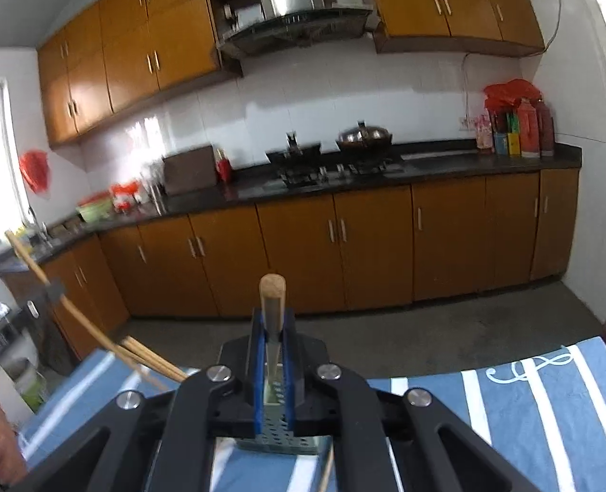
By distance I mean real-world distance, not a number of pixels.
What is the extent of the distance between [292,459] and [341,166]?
139.3 centimetres

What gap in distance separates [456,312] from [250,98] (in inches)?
72.43

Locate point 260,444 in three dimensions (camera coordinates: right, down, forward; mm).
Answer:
(-55, 293, 355)

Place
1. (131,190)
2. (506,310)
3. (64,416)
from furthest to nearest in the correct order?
(131,190)
(506,310)
(64,416)

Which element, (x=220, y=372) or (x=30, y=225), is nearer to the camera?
(x=220, y=372)

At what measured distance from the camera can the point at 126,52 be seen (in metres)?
1.30

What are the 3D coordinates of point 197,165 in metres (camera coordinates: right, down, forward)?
(-0.725, -0.567, 1.897)

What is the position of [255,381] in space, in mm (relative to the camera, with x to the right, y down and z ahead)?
(-13, 38, 75)

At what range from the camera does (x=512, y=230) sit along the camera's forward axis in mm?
1312

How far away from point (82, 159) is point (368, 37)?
2.55 m

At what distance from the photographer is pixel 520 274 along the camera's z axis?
1.41 metres

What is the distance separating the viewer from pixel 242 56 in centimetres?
156.8

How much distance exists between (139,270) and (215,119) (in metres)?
1.14

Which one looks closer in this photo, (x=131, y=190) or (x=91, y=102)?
(x=91, y=102)

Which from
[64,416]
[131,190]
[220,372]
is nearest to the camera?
[220,372]

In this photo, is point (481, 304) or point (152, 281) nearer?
point (481, 304)

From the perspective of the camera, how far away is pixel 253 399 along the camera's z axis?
0.07 m

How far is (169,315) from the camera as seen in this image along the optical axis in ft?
5.94

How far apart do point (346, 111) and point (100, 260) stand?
1.91 meters

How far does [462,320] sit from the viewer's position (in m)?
1.41

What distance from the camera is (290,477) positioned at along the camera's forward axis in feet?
1.04

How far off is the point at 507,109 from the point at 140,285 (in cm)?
269.3

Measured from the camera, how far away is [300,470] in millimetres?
326
